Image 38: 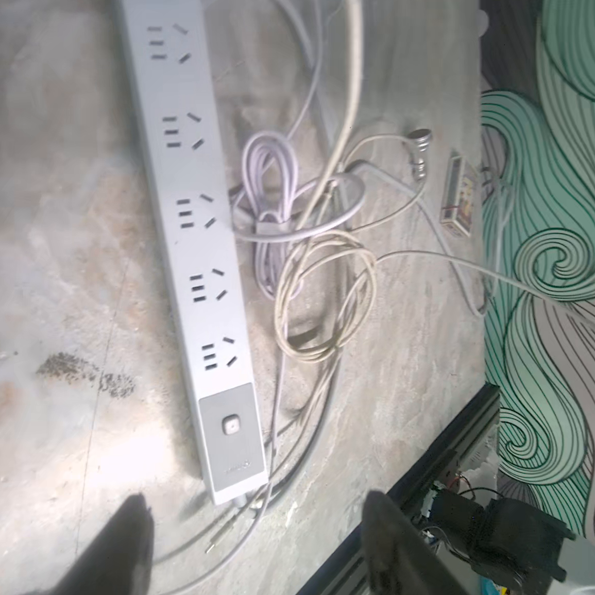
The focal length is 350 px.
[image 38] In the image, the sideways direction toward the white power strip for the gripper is left.
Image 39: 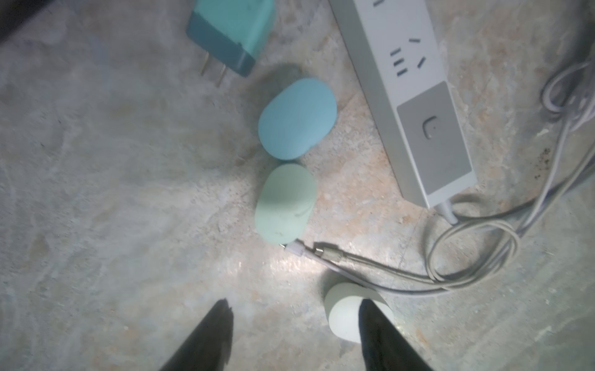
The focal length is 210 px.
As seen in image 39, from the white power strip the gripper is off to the left.
